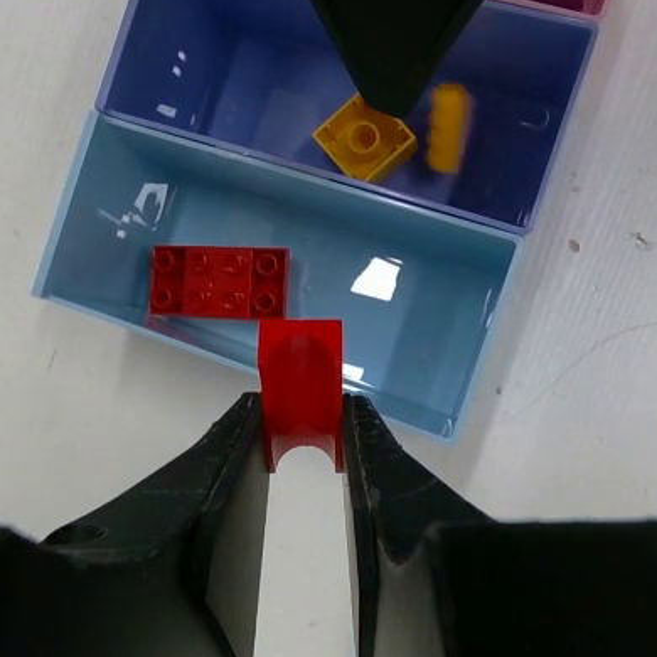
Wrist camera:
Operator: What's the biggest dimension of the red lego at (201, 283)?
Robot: It's about 61 mm long.
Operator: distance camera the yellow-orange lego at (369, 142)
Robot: Somewhere near 283 mm.
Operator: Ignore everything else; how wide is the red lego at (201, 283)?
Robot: I'd put it at 30 mm.
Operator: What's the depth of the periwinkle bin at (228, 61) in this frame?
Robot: The camera is 311 mm from the periwinkle bin at (228, 61).
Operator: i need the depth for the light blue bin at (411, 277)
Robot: Maybe 292 mm.
